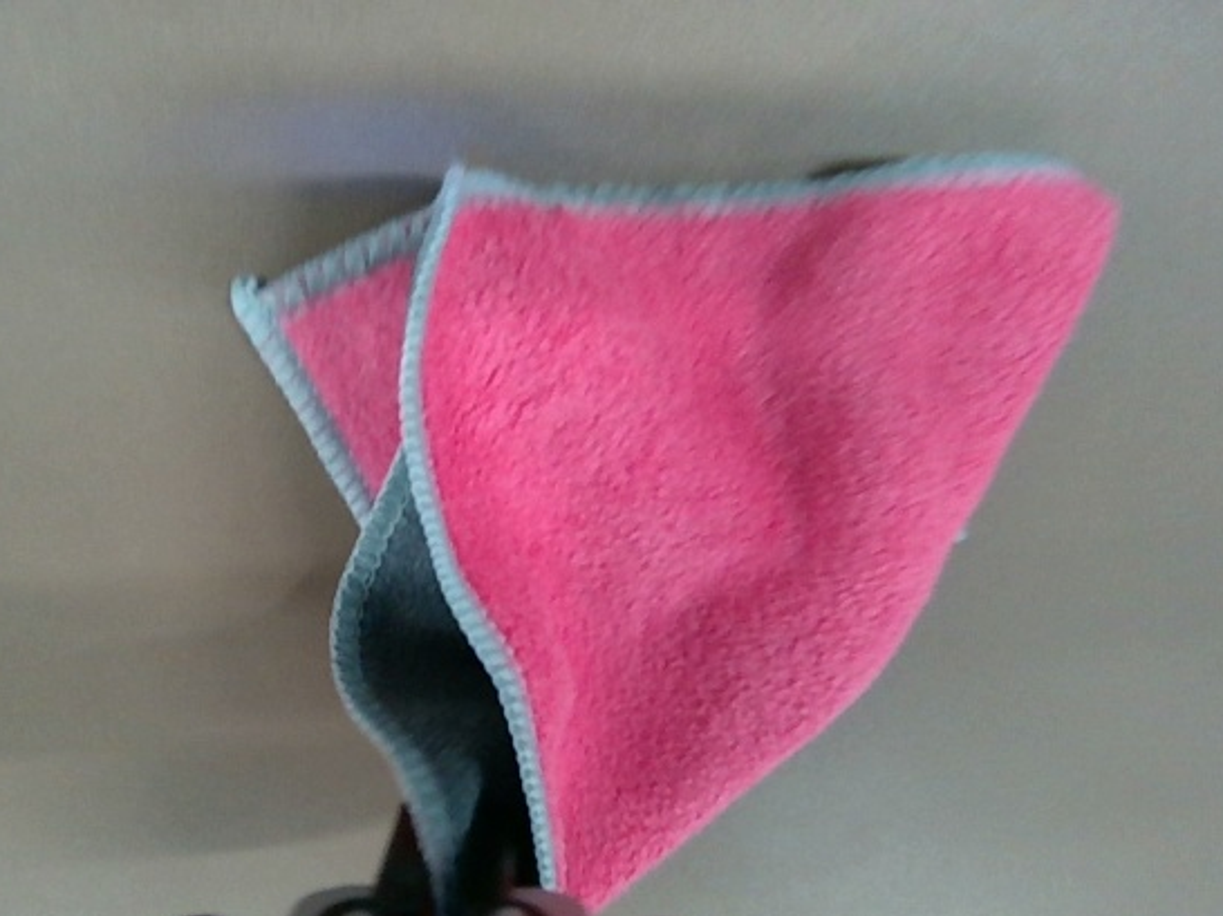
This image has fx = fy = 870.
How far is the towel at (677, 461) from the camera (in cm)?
16.4
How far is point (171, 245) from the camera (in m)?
0.15
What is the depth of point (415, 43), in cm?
14.1
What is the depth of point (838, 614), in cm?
16.7
